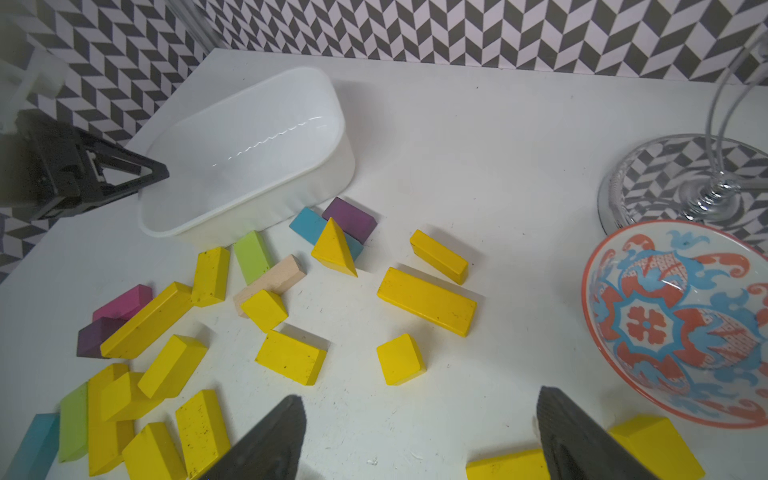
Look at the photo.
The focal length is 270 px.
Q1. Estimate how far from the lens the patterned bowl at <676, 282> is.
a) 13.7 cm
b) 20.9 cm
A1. b) 20.9 cm

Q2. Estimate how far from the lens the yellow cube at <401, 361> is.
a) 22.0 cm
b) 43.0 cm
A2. a) 22.0 cm

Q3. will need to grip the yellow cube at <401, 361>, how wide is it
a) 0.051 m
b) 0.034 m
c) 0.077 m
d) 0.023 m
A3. b) 0.034 m

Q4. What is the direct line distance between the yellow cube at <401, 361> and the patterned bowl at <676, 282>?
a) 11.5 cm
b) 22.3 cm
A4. b) 22.3 cm

